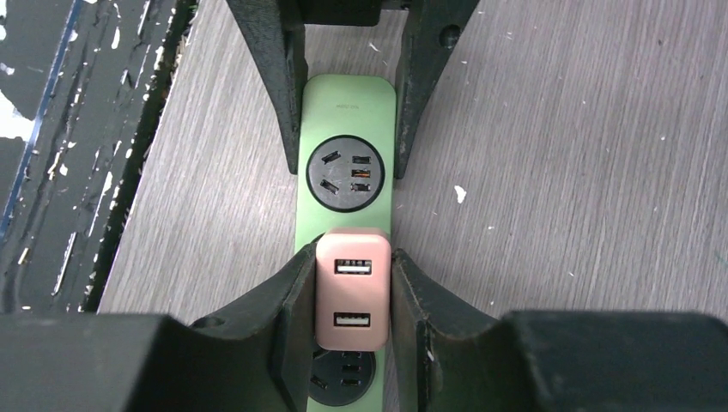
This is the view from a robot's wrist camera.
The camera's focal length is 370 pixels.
The point at (660,36) or the pink plug at (351,287): which one is farther away from the camera?
A: the point at (660,36)
B: the pink plug at (351,287)
Answer: A
Let me know the depth of the point at (682,86).
A: 4 in
B: 9 in
Answer: B
Can you tell how far the point at (139,123) is from the camera?
A: 2 in
B: 9 in
C: 5 in
Answer: B
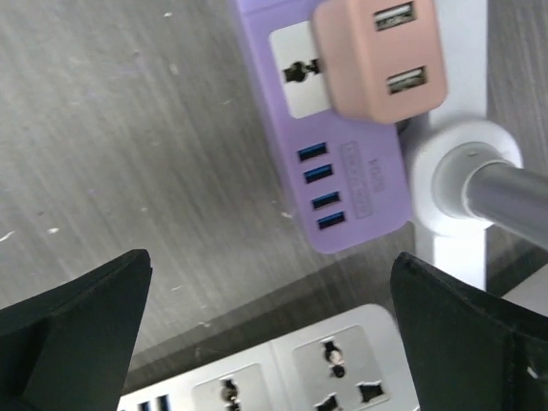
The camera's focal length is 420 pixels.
The pink plug at (379,58) or the white power strip at (286,387): which one is farther away from the camera?
A: the white power strip
B: the pink plug
Answer: A
Let me know the depth of the point at (189,393).
A: 4 in
B: 7 in
C: 2 in
Answer: B
Can you tell how far the point at (309,317) is from the camera?
A: 9 in
B: 17 in
Answer: A
